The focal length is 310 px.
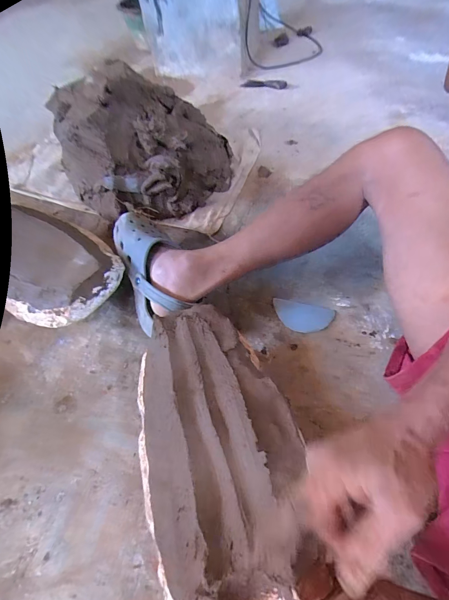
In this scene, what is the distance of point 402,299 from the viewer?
1.548ft

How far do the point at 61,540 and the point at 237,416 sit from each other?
0.927 ft

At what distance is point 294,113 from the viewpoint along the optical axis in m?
1.02

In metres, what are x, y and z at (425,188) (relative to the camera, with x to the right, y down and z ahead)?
(0.295, -0.164, 0.453)

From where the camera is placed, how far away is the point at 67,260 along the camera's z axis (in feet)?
1.81

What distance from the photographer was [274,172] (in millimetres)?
823

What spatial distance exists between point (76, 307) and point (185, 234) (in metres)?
0.31

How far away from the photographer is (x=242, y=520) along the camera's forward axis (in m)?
0.32

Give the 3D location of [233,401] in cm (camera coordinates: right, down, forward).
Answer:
(1.2, 13.1, 40.1)

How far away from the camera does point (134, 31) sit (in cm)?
148.3

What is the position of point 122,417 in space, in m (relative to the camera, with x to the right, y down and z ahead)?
(-0.160, 0.184, 0.483)

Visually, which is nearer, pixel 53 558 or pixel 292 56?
pixel 53 558

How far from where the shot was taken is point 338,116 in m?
0.97

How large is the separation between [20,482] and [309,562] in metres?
0.41

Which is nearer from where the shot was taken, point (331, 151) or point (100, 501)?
point (100, 501)

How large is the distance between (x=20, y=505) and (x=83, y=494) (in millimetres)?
88

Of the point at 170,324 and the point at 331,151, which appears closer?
the point at 170,324

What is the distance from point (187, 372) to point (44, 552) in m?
0.29

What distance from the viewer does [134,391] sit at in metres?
0.51

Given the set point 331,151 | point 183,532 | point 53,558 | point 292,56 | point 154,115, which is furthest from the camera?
point 292,56

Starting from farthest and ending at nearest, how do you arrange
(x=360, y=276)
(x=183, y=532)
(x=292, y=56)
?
(x=292, y=56), (x=360, y=276), (x=183, y=532)

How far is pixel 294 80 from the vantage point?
112.9cm

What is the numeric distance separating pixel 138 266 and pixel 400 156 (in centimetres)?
45.9
